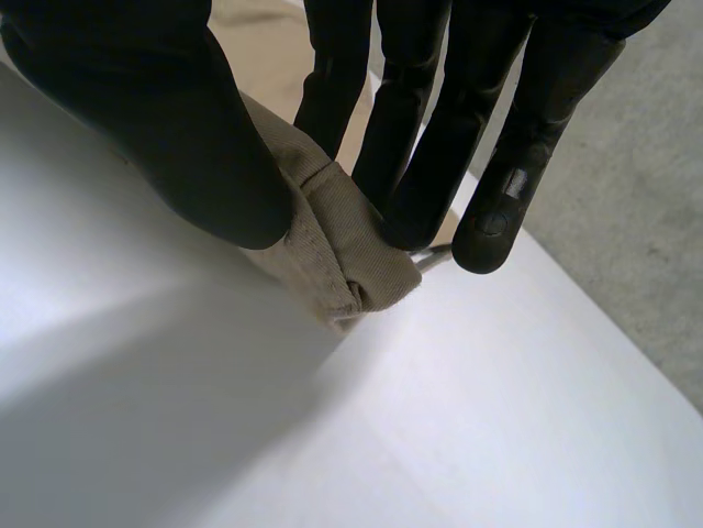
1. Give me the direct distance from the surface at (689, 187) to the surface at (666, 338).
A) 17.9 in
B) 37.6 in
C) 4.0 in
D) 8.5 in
D
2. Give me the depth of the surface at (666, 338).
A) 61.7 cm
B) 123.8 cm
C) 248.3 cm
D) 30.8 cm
A
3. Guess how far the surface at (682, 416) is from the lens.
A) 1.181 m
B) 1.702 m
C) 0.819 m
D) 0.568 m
D
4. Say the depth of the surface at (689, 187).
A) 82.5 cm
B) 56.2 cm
B
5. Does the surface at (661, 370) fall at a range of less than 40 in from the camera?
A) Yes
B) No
A
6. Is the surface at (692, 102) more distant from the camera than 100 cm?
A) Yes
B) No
B
